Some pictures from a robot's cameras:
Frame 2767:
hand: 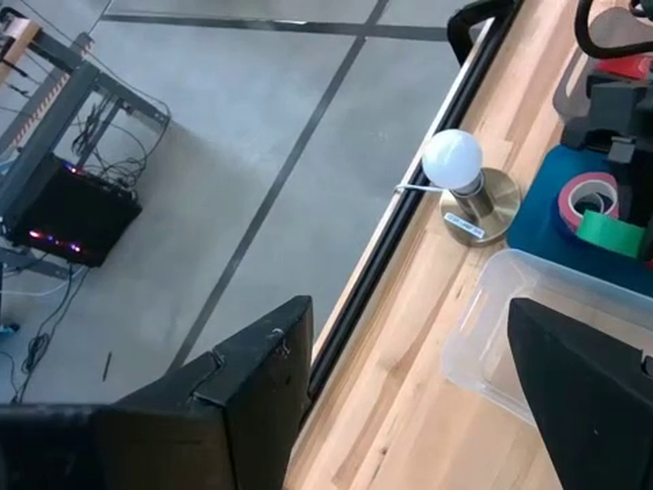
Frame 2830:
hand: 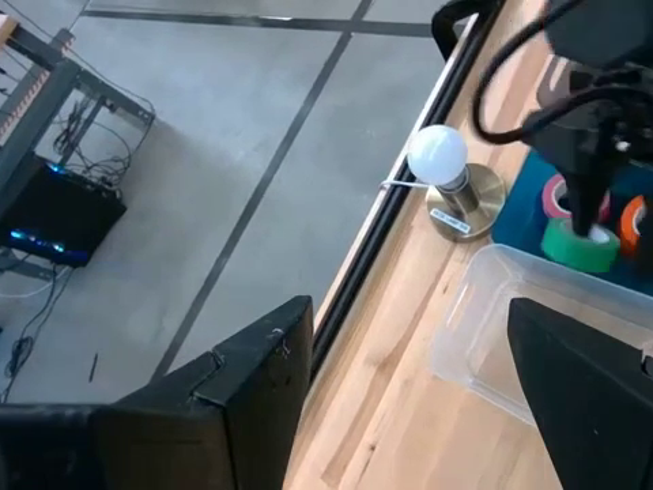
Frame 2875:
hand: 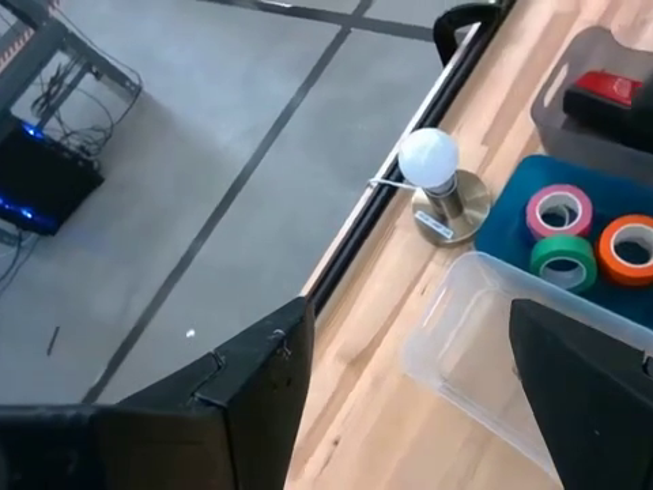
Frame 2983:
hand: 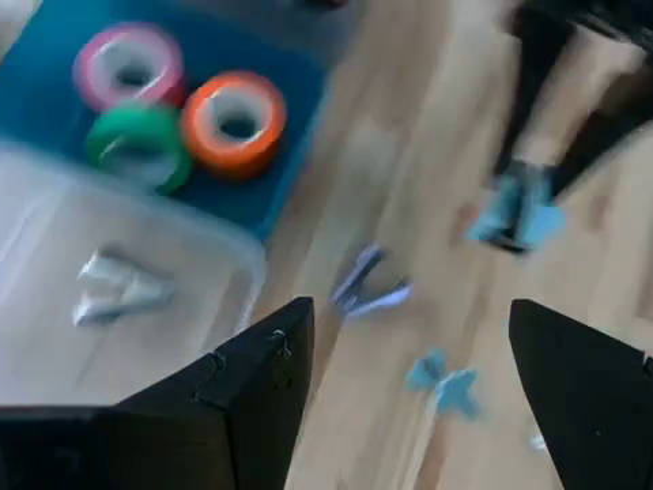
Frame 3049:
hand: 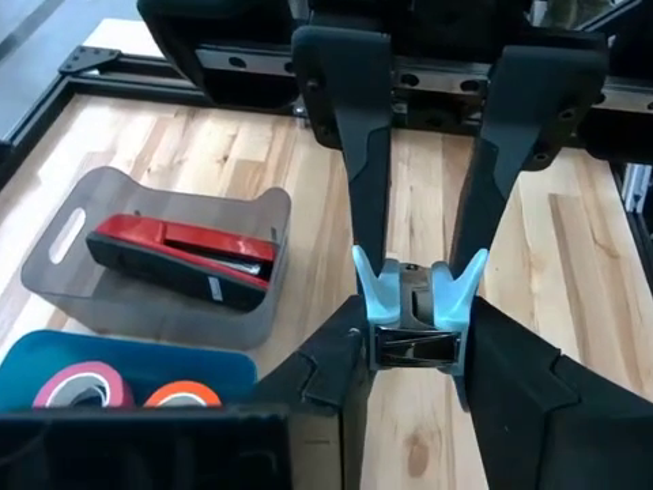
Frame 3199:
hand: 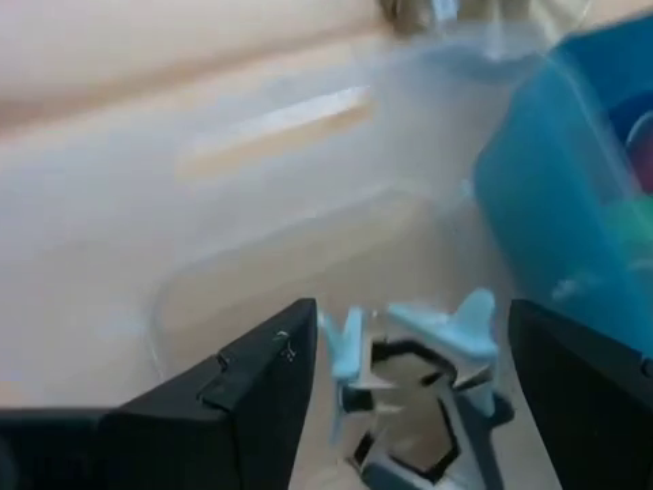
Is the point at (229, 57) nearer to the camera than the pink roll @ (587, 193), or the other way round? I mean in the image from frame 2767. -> pink roll @ (587, 193)
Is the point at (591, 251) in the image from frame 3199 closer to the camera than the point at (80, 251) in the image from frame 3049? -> yes
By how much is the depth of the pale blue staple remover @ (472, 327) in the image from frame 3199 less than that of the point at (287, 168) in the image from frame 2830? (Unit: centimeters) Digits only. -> 202
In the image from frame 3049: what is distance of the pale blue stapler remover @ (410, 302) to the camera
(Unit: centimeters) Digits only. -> 10
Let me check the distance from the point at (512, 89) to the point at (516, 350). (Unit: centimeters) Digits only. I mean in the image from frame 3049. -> 8
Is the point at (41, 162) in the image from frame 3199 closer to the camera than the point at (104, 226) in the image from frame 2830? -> yes
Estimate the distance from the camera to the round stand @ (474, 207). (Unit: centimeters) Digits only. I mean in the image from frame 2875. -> 51
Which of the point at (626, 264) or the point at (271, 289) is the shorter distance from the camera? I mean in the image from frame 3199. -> point at (626, 264)
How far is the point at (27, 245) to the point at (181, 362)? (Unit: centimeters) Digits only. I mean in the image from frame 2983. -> 14
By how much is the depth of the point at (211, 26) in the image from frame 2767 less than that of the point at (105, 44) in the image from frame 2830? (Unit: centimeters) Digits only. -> 71
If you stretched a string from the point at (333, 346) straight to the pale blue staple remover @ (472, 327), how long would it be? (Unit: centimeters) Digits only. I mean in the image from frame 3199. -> 5
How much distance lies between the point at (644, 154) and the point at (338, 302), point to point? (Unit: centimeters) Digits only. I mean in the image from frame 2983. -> 30
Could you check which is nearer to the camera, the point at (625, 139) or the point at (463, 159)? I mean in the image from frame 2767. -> point at (625, 139)
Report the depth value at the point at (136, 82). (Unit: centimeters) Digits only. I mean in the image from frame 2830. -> 340
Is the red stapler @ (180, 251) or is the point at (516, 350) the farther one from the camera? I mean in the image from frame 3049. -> red stapler @ (180, 251)
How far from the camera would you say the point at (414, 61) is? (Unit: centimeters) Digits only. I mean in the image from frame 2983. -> 37
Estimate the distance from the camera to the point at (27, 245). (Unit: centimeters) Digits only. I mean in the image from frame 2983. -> 33
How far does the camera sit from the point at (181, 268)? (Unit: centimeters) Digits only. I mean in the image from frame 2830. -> 233
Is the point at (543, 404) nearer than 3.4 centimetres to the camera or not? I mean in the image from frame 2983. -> no
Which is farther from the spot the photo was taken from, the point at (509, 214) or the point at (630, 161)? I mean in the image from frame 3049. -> point at (509, 214)
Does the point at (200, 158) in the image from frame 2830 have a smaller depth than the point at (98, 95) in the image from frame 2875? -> yes
